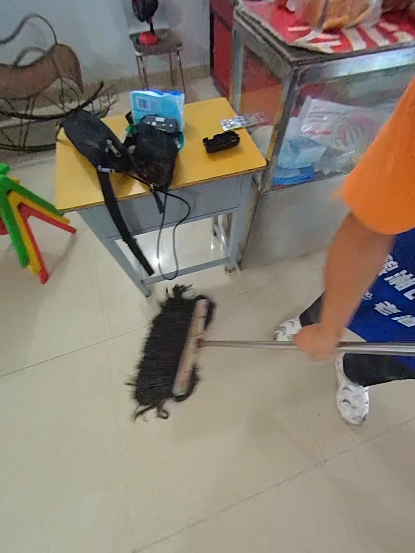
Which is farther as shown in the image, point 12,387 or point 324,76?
point 12,387

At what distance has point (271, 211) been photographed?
2.771 feet

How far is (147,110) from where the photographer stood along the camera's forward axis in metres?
0.666

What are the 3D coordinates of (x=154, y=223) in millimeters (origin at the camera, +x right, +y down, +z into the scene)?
(-181, -180, 725)

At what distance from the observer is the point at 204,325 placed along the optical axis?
1097mm

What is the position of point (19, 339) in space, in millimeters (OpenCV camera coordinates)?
(-1054, 352, 1189)

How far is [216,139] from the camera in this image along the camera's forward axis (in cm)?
63.9

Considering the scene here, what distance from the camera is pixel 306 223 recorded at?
956 millimetres

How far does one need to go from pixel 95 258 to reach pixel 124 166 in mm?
934

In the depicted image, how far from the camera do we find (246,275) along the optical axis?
48.77 inches

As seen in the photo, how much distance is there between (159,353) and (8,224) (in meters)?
0.996

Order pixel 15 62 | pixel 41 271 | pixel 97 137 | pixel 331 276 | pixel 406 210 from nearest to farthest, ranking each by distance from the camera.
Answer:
1. pixel 406 210
2. pixel 331 276
3. pixel 97 137
4. pixel 41 271
5. pixel 15 62

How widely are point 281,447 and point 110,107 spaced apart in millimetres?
2727

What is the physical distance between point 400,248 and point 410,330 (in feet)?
0.735

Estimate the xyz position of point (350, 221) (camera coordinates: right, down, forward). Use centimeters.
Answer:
(25.0, -9.6, 37.0)

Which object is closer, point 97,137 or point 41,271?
point 97,137

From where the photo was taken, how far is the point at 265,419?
0.949 metres

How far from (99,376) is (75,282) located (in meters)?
0.629

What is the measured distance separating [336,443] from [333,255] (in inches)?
38.43

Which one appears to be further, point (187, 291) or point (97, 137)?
point (187, 291)

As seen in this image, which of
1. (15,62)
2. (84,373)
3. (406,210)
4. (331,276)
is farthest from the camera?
(15,62)

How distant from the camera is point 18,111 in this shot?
1.921 m

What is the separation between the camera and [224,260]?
3.717ft
